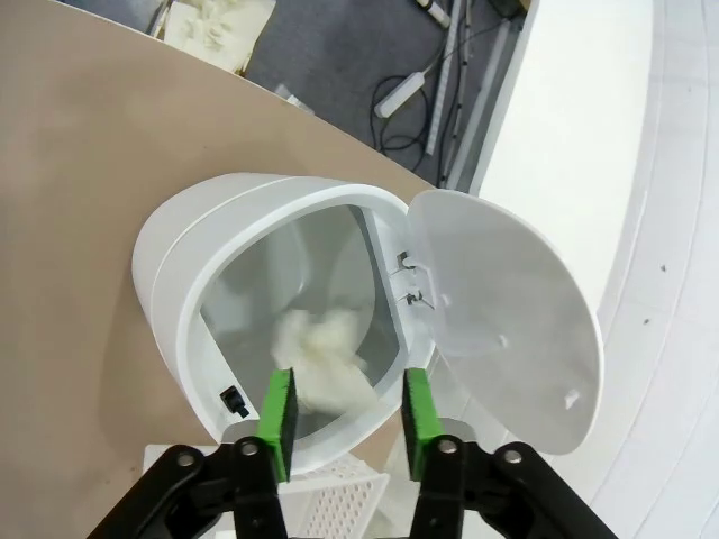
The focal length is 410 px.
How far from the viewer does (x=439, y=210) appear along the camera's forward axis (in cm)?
15.2

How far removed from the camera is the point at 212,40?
850 millimetres

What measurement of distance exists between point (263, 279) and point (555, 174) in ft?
1.537

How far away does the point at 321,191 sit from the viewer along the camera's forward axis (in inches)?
6.06

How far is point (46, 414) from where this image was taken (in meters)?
0.214

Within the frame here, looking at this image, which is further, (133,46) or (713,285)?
(713,285)

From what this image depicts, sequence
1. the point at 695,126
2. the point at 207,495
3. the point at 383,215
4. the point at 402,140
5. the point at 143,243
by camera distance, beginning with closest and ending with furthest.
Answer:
the point at 207,495 → the point at 383,215 → the point at 143,243 → the point at 695,126 → the point at 402,140

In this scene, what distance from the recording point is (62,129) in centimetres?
18.4

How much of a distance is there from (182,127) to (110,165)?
5.2cm

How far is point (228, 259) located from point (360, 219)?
0.100m

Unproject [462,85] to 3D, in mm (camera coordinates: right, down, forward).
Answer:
(447, -862, 1622)

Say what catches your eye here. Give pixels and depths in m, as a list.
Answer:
- white bin [179,282]: 0.142 m

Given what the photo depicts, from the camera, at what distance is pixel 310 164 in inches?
11.74

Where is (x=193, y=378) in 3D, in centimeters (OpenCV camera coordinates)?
(-6.3, 3.7, 14.3)

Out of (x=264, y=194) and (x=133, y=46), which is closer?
(x=264, y=194)

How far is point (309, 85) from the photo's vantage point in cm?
121.0

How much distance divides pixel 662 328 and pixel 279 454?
127.4cm

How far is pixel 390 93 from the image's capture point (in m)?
1.397
